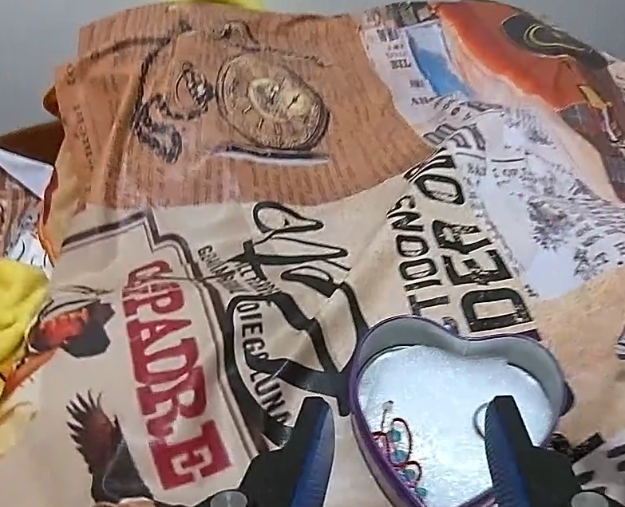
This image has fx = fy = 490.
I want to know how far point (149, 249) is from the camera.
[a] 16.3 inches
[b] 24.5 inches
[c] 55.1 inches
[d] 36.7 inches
a
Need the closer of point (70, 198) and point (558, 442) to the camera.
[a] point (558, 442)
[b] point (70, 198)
a
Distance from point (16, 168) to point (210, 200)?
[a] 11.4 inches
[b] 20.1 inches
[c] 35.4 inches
b
